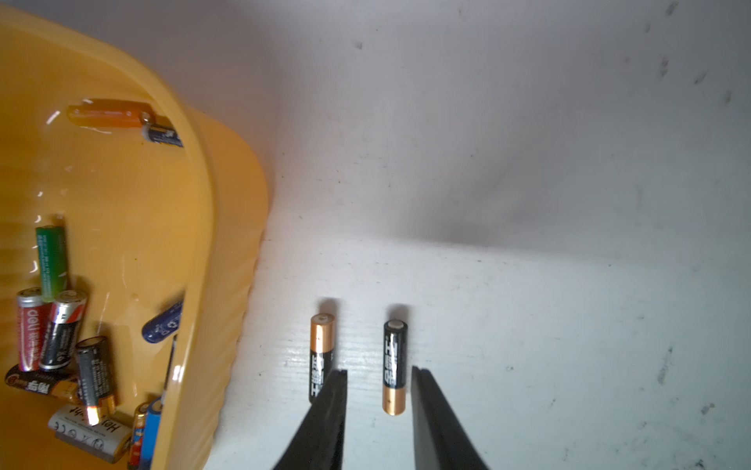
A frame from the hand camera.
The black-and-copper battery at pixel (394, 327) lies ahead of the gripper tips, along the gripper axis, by 4.6 cm.
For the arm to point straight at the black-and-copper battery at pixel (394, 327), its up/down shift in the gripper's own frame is 2.0 cm down.
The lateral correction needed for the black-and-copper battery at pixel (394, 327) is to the right.
